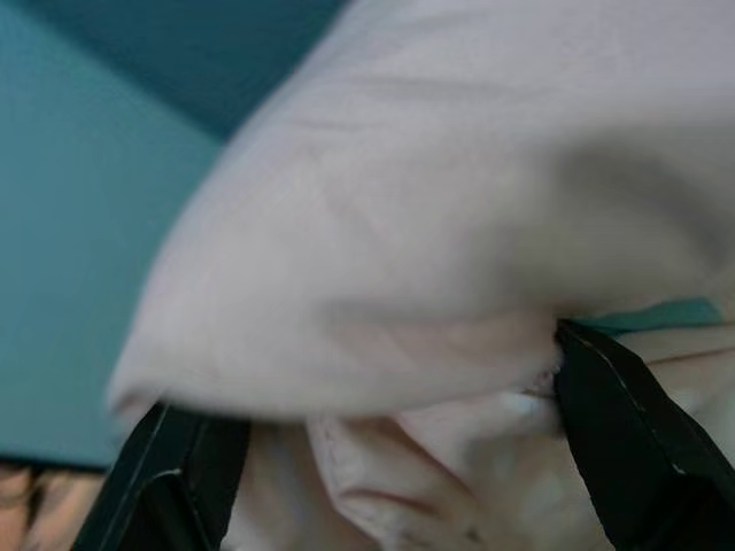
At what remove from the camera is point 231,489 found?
8.3 cm

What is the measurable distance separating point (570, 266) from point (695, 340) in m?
0.04

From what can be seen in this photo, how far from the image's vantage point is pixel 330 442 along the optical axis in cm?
9.0

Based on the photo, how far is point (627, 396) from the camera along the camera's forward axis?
7.6 centimetres

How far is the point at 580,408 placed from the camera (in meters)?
0.09

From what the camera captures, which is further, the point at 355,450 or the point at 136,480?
the point at 355,450

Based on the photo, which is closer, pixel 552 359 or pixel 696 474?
pixel 696 474

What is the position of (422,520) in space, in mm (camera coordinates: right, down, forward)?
(12, 54, 99)

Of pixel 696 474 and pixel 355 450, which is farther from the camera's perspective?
pixel 355 450

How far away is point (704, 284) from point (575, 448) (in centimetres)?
4.1

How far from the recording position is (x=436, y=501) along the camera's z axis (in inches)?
3.91

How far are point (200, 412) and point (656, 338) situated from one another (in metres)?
0.09

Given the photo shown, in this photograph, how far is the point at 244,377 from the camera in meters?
0.07

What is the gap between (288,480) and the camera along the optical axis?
93mm

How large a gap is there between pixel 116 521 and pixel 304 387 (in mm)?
31

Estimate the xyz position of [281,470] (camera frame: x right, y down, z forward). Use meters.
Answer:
(-0.017, 0.040, 0.091)

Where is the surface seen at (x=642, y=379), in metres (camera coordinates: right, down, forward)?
(0.046, 0.018, 0.077)

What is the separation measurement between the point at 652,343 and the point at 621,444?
0.097 ft

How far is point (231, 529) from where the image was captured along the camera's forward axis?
95 millimetres

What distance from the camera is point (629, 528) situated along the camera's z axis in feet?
0.25
